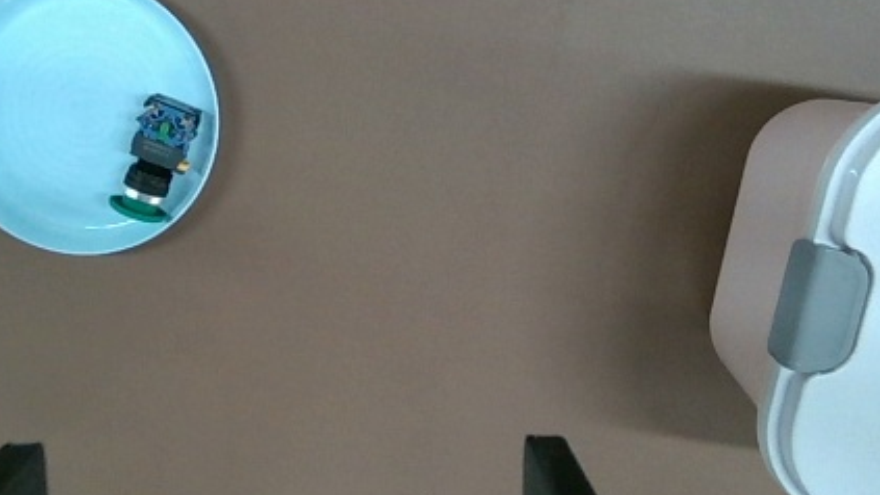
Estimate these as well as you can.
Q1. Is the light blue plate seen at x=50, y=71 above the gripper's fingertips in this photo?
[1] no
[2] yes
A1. [2]

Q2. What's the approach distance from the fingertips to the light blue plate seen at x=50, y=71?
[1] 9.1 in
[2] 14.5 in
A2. [2]

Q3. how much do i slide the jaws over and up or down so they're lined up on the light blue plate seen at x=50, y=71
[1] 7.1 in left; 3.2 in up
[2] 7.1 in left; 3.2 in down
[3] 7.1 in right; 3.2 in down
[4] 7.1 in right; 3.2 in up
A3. [1]

